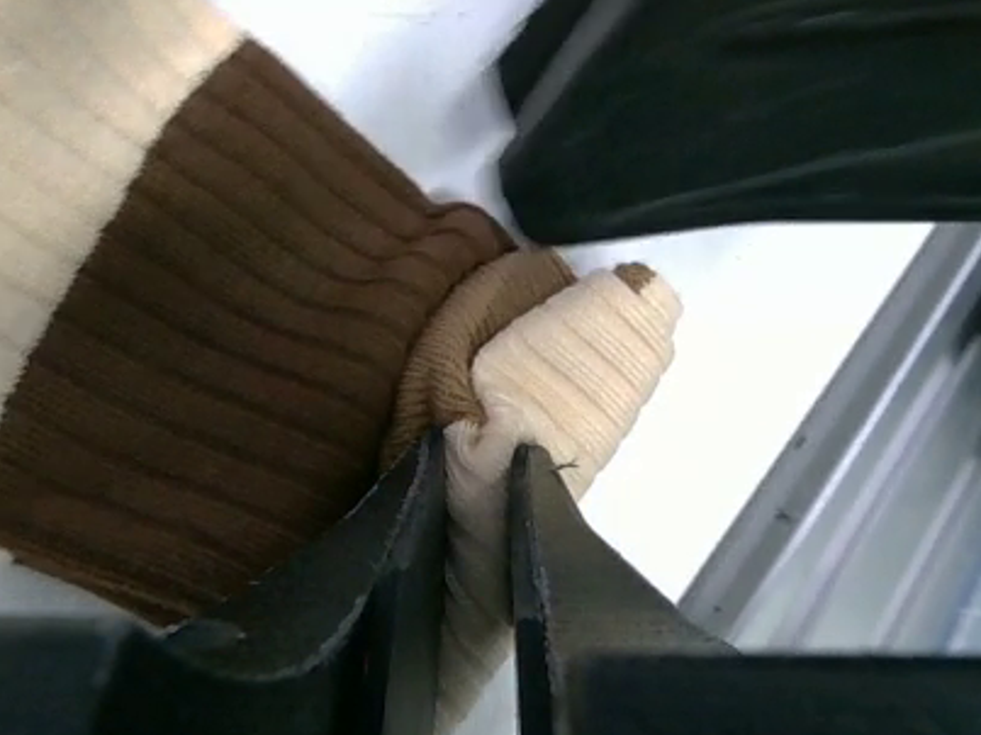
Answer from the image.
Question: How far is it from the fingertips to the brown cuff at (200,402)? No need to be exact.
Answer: 4 centimetres

